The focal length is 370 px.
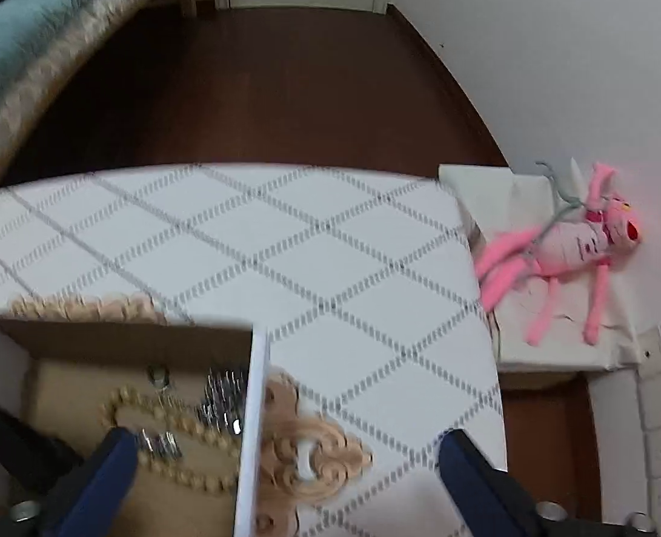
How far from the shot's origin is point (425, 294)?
26.6cm

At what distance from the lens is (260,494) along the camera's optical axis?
18.0cm

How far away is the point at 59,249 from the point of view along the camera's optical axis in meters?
0.250

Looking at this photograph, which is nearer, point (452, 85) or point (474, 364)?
point (474, 364)

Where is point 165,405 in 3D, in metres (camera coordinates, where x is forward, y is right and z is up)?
(0.195, -0.098, -0.080)

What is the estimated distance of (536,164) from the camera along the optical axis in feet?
2.572

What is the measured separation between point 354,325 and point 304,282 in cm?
4.5

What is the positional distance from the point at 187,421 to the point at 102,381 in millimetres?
67

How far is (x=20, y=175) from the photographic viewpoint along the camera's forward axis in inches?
34.47

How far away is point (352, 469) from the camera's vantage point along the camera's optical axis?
19.5 cm

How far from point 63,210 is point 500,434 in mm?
395

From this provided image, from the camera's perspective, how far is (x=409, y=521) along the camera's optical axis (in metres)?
0.181

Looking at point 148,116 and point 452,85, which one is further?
point 452,85

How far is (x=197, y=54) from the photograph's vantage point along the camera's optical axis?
1320mm

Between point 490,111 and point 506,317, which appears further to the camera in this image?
point 490,111

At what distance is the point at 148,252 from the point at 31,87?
53.0 centimetres

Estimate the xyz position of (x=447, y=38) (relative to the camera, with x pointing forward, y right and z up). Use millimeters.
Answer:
(1238, 484, 930)

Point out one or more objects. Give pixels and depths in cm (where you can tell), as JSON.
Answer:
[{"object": "bead necklace", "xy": [175, 459]}, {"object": "box", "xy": [251, 459], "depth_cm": 13.0}]
